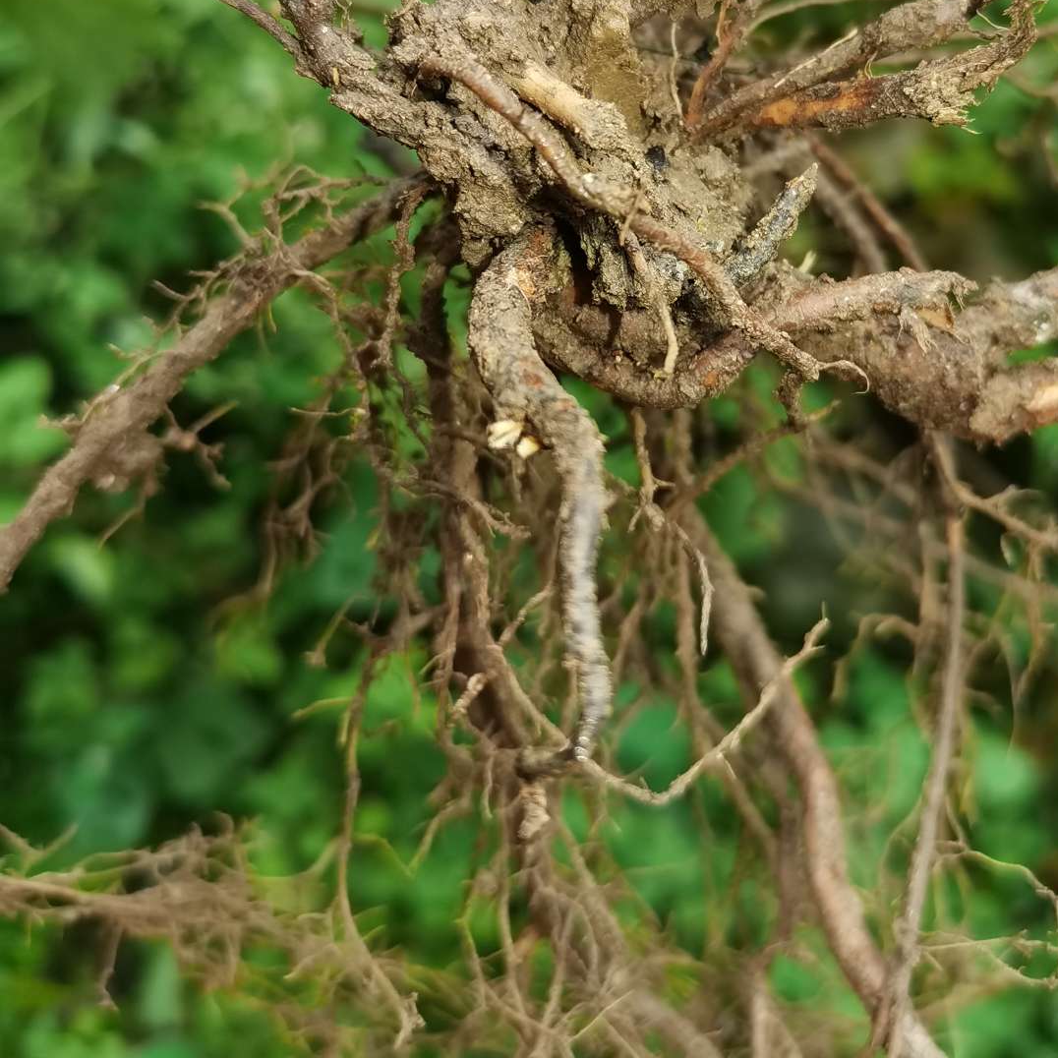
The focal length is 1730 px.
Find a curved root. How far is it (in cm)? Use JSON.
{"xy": [570, 449], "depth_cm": 21.7}
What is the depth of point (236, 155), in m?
0.39
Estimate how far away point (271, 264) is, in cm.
27.9
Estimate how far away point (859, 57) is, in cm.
26.0
